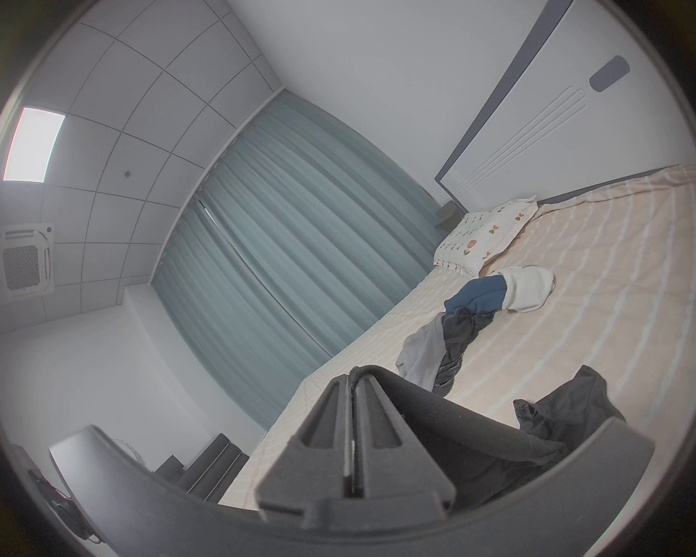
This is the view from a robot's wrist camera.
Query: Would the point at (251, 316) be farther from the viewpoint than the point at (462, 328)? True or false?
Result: true
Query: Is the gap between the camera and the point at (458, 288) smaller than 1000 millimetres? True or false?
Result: true
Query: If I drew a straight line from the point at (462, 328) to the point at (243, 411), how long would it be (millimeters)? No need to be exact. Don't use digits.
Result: two thousand eight hundred forty-nine millimetres
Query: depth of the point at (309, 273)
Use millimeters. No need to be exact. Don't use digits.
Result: one thousand seven hundred four millimetres
